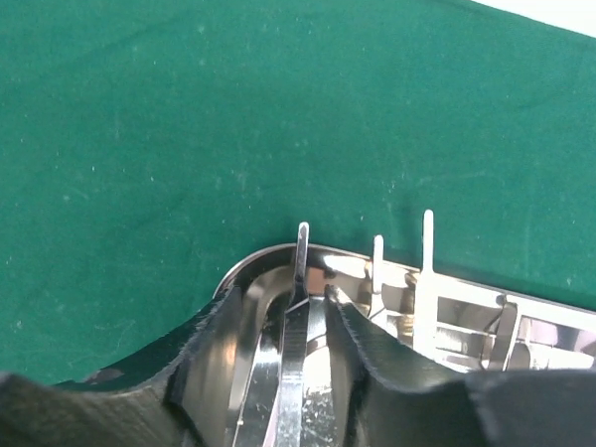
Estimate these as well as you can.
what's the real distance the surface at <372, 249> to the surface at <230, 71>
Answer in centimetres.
8.8 cm.

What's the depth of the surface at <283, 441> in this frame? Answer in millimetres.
164 mm.

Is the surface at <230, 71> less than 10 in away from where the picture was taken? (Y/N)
Y.

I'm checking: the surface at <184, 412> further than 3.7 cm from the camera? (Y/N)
Y.

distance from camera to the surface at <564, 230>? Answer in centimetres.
16.2 cm.

